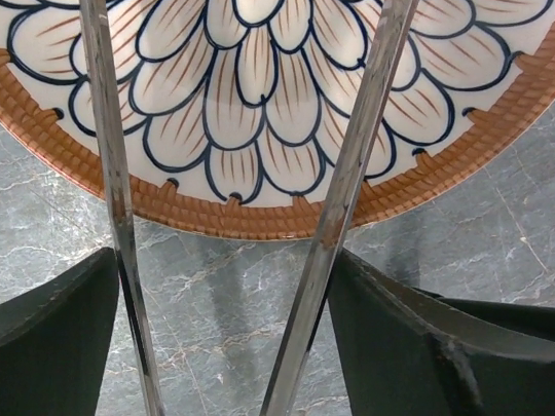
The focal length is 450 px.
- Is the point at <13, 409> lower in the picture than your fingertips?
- Yes.
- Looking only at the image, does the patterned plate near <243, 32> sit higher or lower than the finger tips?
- Higher.
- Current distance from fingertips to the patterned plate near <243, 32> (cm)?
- 7.6 cm.
